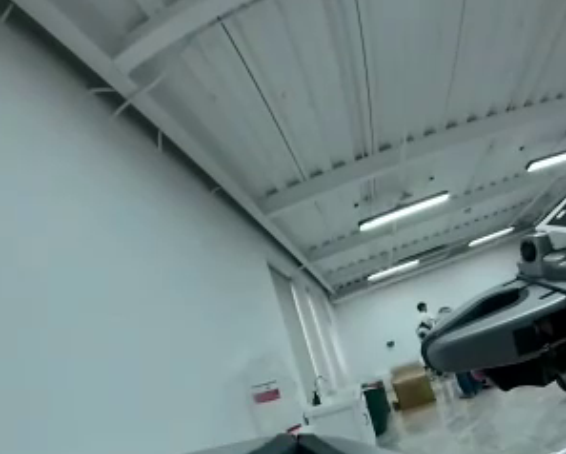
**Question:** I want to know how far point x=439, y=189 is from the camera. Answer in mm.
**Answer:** Around 3916 millimeters.

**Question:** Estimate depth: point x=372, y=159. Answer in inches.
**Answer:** 111.9 inches from the camera.

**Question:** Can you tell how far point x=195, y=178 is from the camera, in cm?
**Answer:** 225.2 centimeters from the camera.

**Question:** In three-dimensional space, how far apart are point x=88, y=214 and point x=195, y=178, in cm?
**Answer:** About 126.8 centimeters, straight-line.

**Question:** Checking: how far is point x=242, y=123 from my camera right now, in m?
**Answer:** I'd say 2.124 meters.

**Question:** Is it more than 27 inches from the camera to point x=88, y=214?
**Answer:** Yes.

